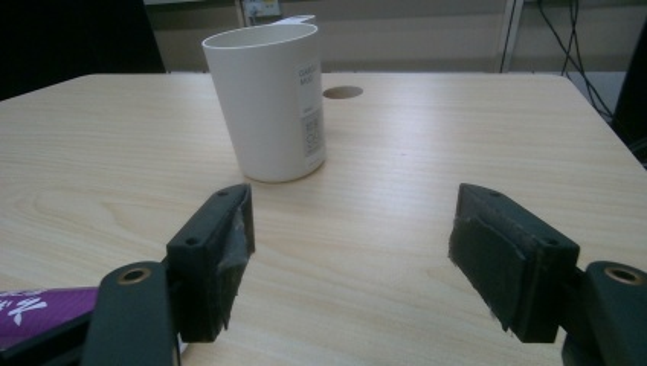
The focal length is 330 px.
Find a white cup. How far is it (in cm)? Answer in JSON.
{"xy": [263, 63], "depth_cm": 19.2}
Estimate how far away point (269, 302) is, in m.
0.160
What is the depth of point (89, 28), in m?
1.284
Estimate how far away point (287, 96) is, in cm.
20.7
